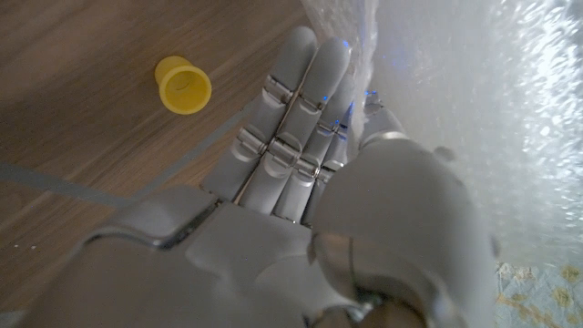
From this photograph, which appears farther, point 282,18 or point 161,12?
point 282,18

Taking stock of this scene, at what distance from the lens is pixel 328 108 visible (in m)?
0.104

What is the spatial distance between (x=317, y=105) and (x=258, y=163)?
0.039 meters

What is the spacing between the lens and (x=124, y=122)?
0.794ft

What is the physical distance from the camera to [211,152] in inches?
14.60

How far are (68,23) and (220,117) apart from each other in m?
0.180

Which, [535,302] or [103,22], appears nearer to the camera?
[103,22]

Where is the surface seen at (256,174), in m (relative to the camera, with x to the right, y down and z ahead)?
(-0.019, 0.002, 0.098)

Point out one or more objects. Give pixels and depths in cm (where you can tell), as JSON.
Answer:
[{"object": "wrap", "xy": [455, 108]}, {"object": "cup", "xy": [182, 85], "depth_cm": 25.2}]

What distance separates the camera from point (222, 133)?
0.355 metres

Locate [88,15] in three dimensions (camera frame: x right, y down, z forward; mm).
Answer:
(-174, -121, 171)

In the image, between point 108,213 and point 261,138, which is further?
point 108,213

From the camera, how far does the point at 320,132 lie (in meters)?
0.107

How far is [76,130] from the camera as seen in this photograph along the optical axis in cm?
21.6

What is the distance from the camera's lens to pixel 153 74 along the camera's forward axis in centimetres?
22.9

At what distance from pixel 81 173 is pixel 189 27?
21.0cm

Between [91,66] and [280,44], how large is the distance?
0.738 ft

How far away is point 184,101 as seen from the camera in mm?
249
